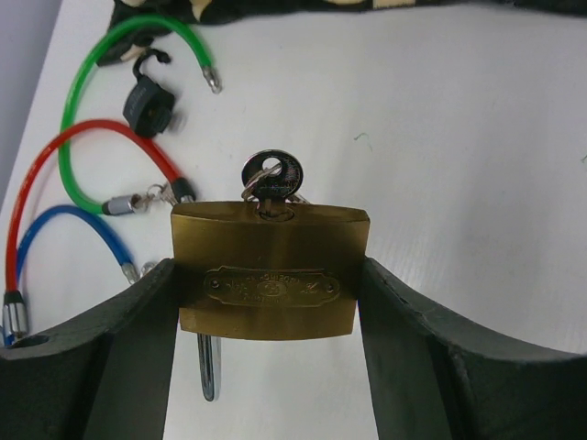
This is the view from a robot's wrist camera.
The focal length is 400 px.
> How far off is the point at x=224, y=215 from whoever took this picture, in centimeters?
Its depth is about 12.8 centimeters.
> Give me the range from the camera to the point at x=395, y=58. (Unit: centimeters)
About 28.6 centimeters from the camera.
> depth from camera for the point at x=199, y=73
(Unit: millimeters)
403 millimeters.
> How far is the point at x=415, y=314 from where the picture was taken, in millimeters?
Its depth is about 92 millimeters.
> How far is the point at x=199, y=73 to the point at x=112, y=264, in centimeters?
Just about 22.4 centimeters.
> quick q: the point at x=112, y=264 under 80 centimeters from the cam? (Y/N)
Y
